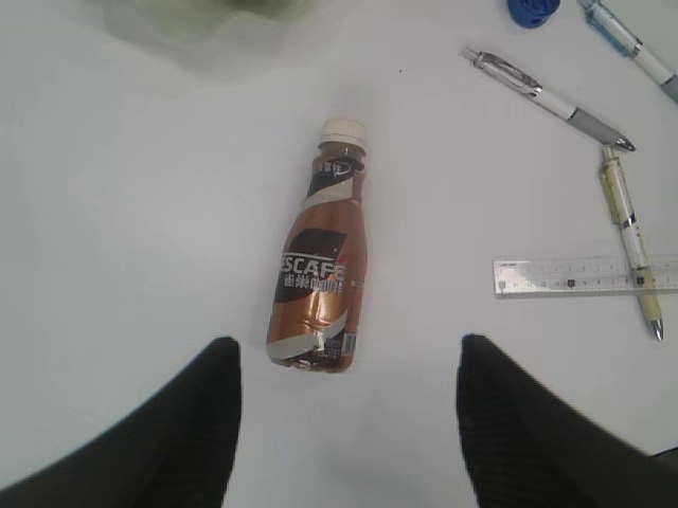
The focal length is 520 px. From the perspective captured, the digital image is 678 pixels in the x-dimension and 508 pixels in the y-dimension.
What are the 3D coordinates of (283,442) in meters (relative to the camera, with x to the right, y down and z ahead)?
(-0.039, 0.142, 0.361)

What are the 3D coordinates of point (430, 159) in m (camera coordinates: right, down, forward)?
(0.068, -0.058, 0.388)

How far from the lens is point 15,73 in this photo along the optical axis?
0.372m

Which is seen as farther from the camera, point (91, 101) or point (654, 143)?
point (654, 143)

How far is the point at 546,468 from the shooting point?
0.074 metres

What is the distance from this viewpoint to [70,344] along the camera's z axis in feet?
1.171

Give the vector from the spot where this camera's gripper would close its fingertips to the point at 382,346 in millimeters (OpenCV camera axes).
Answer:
(29, 47, 252)

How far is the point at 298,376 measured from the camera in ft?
1.201

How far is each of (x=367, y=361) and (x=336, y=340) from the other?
64mm

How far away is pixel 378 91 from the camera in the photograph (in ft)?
1.280

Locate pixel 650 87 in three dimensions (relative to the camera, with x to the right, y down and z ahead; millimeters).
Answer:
(240, -115, 406)

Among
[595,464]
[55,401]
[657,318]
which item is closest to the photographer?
[595,464]

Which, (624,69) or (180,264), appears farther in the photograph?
(624,69)

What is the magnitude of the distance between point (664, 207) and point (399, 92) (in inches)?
8.60

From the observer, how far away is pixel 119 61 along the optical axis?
1.239ft

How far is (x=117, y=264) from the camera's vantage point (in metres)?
0.364

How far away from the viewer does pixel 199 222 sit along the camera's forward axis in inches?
14.59

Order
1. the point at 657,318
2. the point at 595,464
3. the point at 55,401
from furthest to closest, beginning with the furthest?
the point at 657,318
the point at 55,401
the point at 595,464

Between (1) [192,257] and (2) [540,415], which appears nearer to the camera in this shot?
(2) [540,415]

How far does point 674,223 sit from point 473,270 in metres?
0.159

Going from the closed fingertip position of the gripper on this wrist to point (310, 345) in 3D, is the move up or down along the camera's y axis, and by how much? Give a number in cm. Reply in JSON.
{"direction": "down", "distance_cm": 3.4}

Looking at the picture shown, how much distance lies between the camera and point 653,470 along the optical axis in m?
0.069

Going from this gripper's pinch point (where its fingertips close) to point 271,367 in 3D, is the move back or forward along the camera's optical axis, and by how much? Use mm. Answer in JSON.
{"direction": "forward", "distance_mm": 245}

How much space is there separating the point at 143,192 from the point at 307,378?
0.175m

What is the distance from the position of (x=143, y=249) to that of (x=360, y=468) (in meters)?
0.215

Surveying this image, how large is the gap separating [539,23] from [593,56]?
0.050m

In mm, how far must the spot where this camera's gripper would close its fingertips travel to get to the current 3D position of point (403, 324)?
261
